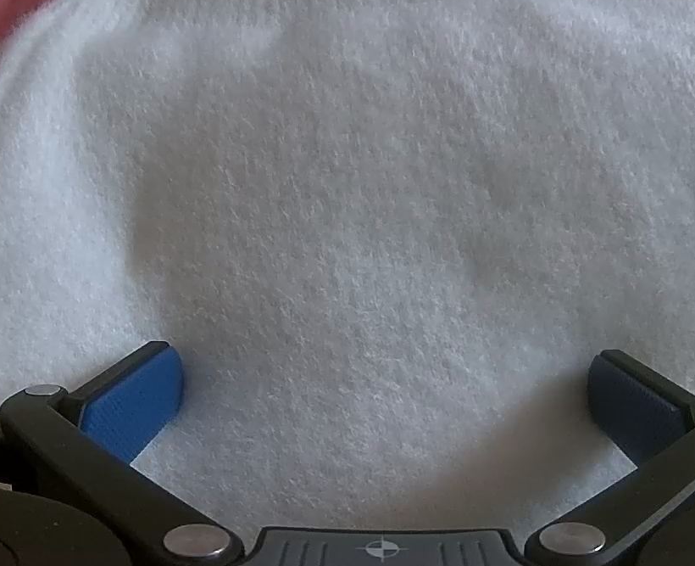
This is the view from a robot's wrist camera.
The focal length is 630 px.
The z-distance from the camera to the point at (630, 523) is 0.066 m.
Along the camera's viewing axis, the point at (223, 513) is 0.132 m out.
The estimated depth of the point at (430, 496) from the camera is 0.133 m.
In camera coordinates, the point at (361, 418) has a depth of 0.142 m.
